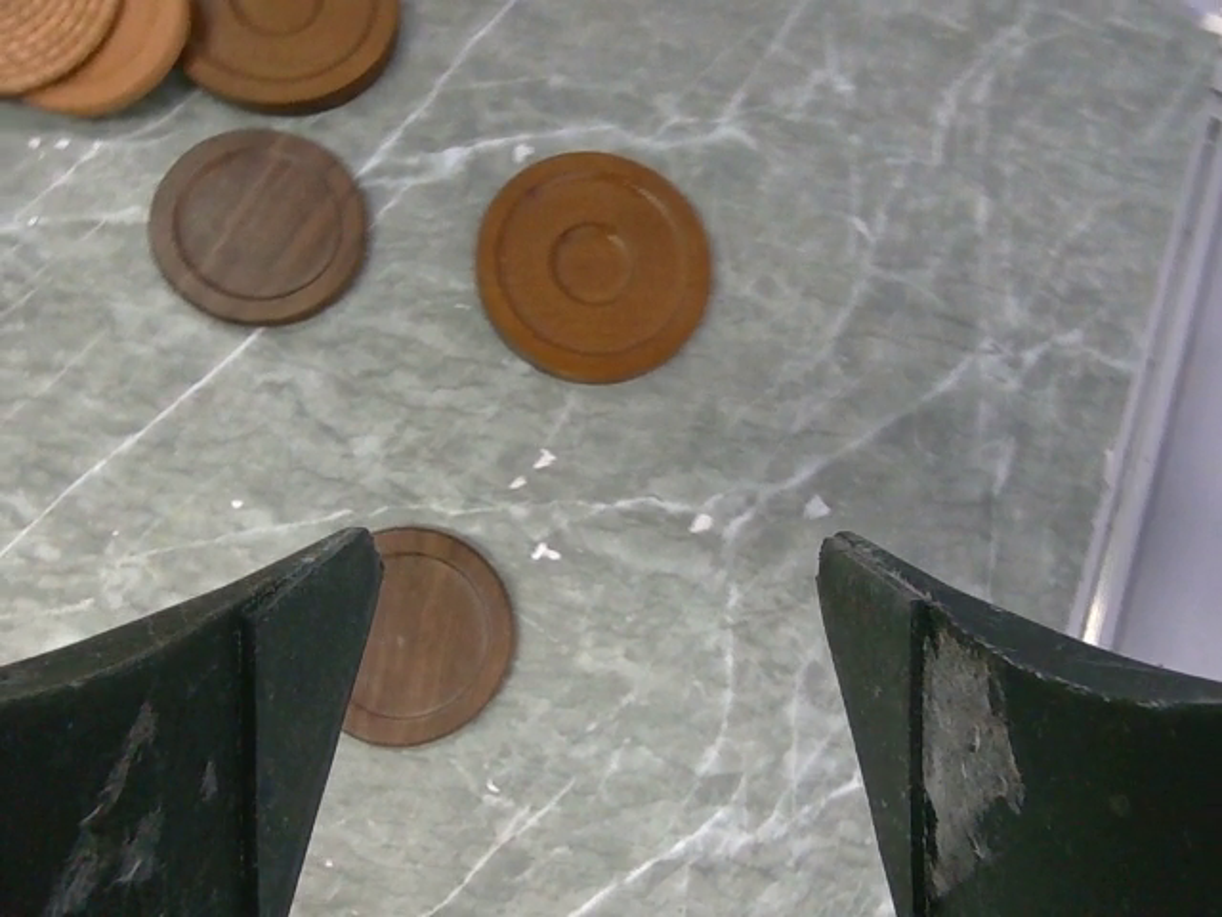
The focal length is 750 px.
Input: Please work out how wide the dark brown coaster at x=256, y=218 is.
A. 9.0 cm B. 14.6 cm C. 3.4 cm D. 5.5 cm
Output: A
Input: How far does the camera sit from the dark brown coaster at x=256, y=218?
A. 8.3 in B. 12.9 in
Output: B
